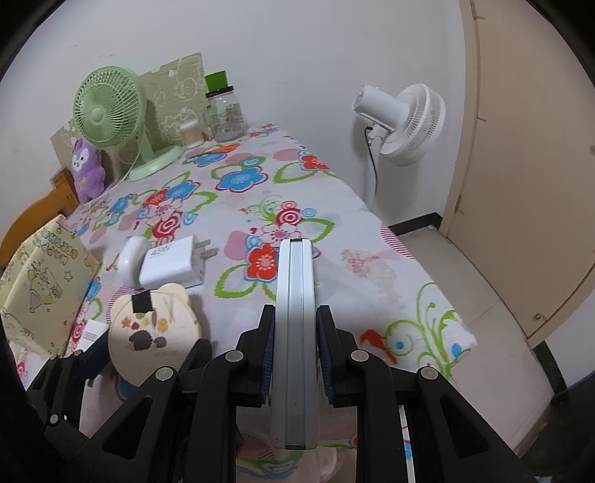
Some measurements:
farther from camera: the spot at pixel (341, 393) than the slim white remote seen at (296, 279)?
No.
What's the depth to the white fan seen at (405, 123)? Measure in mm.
510 millimetres.
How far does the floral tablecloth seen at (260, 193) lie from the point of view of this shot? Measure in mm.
285 millimetres.
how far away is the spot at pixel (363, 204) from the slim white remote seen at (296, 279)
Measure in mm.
153 millimetres.
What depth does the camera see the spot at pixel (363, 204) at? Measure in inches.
9.5 inches.
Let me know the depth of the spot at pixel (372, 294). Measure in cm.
16.1 centimetres.
